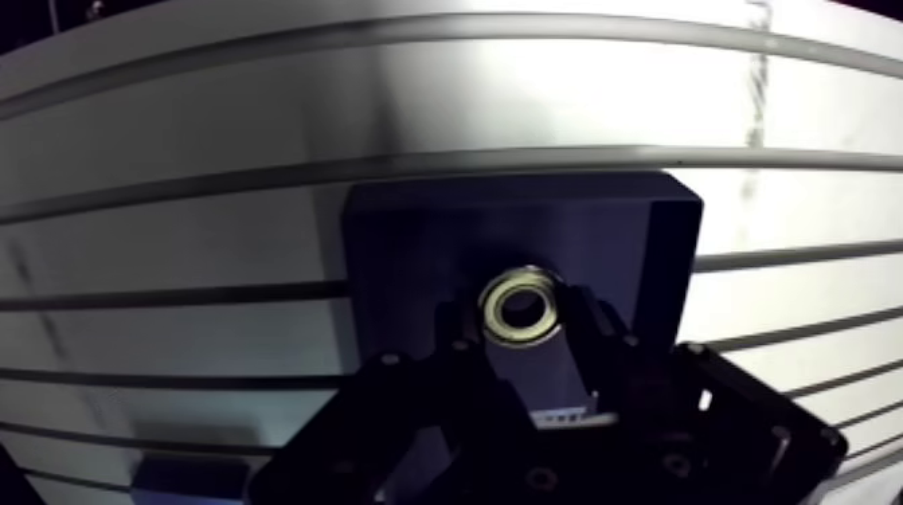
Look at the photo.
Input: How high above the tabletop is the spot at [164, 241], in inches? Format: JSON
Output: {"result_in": 0}
